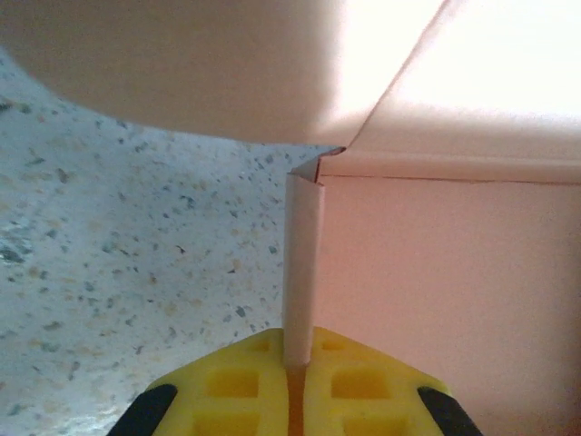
[request] In terms of depth, which comes first from the camera: the point at <159, 280> or the point at <18, 279>? Format: JSON
[reply] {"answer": "point at <18, 279>"}
[request] How much distance separates the camera from the floor panel at pixel <436, 272> in cm? A rough figure will do. Format: JSON
[reply] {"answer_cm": 11}
[request] Farther one, the point at <435, 314> or the point at <62, 138>? Format: JSON
[reply] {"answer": "point at <435, 314>"}
[request] How far away does the point at <115, 289> sit from the point where this was shot in cm? A rough figure will do. Format: JSON
[reply] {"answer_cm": 10}
[request] Please report the distance between the lens and the point at <54, 361>. [cm] A rough figure will do. Format: JSON
[reply] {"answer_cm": 9}
[request] Let me know the depth of the point at <271, 166>. [cm] A rough figure will do. Format: JSON
[reply] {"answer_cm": 14}
[request] need distance the point at <271, 166> to the floor panel at pixel <436, 272>
[cm] A rough figure will do. Format: JSON
[reply] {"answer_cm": 7}
